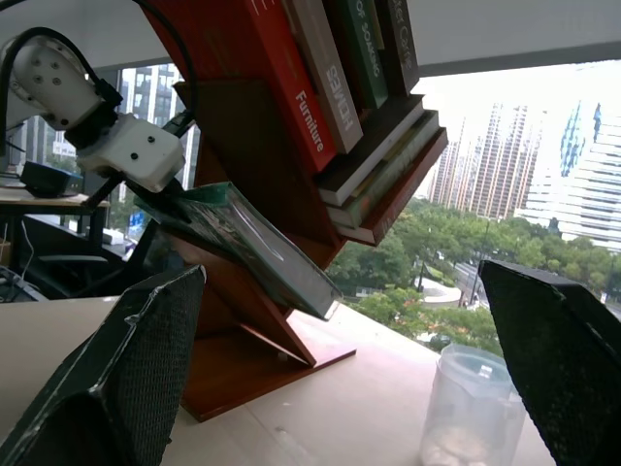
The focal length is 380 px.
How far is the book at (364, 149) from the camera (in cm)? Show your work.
Physical size ≈ 14.5 cm
Opposite edges: (322, 198), (412, 95)
Size in pixels = sqrt((412 - 322)^2 + (198 - 95)^2) = 137 px
Distance from the camera = focal length * physical size / size in pixels = 380 * 14.5 / 137 = 40.2 cm
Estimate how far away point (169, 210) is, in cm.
38.6
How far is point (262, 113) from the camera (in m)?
0.349
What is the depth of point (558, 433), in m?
0.071
